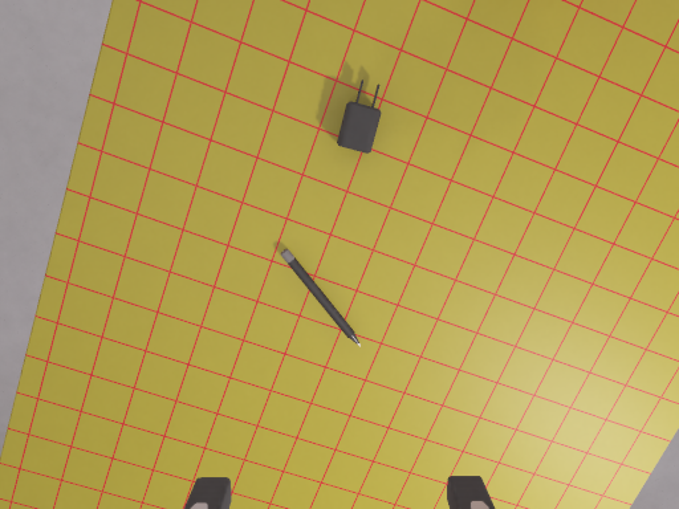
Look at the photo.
- What depth does the camera see the plug at (360, 125) at? Use centimeters. Roughly is fine.
- Roughly 36 cm from the viewpoint.
- Compute the norm of the vector from the surface at (104, 15) to the plug at (360, 125). Use centimeters. Roughly is fine.
- Straight line: 101 cm.
- distance from camera to the pen at (318, 294)? Use centimeters. Roughly is fine.
- That's 41 cm.
